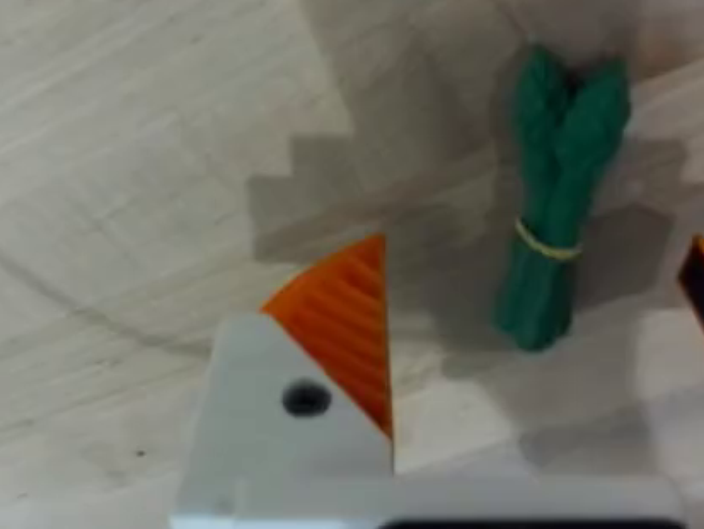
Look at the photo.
* **the surface at [94, 263] depth from viewpoint:** 22.1 cm
* **the surface at [126, 463] depth estimate:** 26.4 cm
* **viewer distance to the vegetable located at [554, 191]:** 17.9 cm
* **the surface at [534, 200] depth:** 18.4 cm
* **farther-by the surface at [43, 313] vs the surface at [224, 122]:** 3.6 cm
* **distance camera to the surface at [157, 4]:** 18.1 cm
* **camera depth of the surface at [232, 118]:** 19.6 cm
